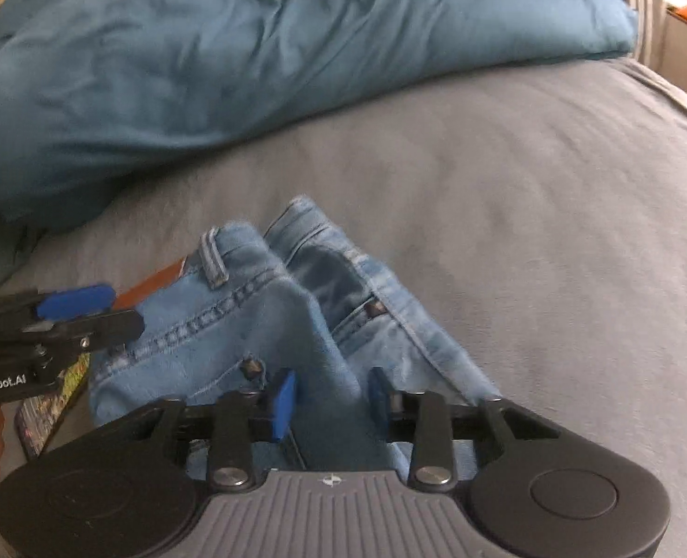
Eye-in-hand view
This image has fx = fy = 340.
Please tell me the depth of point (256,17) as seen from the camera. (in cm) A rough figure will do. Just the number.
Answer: 30
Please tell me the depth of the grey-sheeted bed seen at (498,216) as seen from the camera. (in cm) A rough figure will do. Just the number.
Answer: 24
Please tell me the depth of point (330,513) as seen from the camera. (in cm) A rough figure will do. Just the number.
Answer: 5
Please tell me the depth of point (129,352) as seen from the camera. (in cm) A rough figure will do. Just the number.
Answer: 16
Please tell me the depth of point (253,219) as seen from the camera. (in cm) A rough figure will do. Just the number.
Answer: 28
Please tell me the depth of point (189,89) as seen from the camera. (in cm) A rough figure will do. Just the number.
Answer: 29
